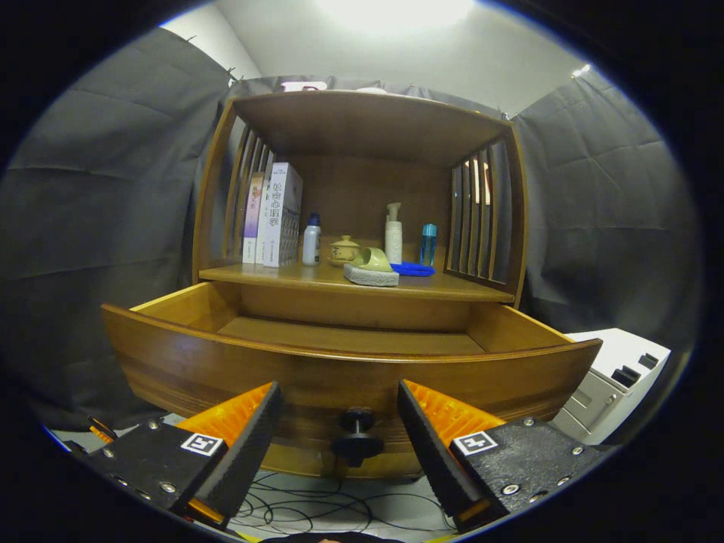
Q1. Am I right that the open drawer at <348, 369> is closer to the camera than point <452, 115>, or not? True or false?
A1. true

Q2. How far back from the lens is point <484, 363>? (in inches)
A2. roughly 6.0 in

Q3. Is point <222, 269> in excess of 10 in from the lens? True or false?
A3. true

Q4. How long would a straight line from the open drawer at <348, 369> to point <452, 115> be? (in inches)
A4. roughly 20.0 in

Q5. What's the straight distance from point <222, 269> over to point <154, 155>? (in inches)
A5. roughly 32.9 in

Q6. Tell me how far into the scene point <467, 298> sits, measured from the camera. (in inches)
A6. roughly 14.4 in

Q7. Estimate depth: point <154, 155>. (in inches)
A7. roughly 24.2 in

